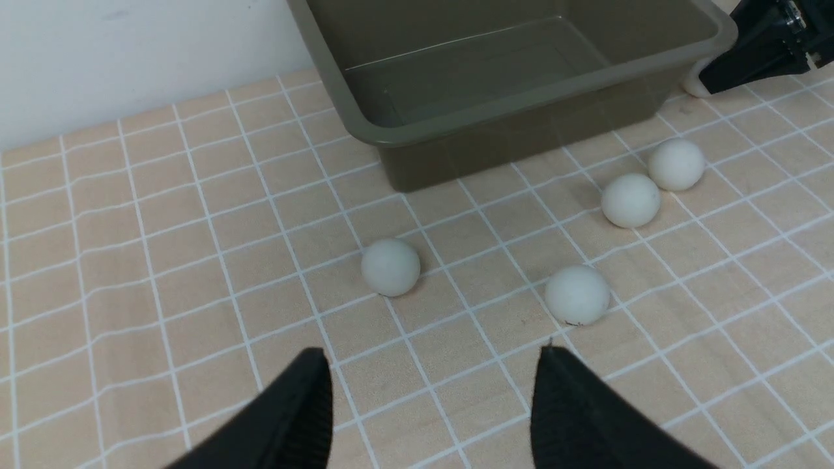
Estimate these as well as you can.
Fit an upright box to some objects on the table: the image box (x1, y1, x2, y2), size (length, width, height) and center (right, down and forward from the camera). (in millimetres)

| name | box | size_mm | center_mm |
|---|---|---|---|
| white ball | [545, 265, 611, 326] | [35, 34, 37] | [103, 44, 380] |
| white ball | [361, 238, 420, 297] | [37, 29, 37] | [-17, 26, 396] |
| white ball | [601, 173, 661, 229] | [33, 32, 38] | [153, -19, 428] |

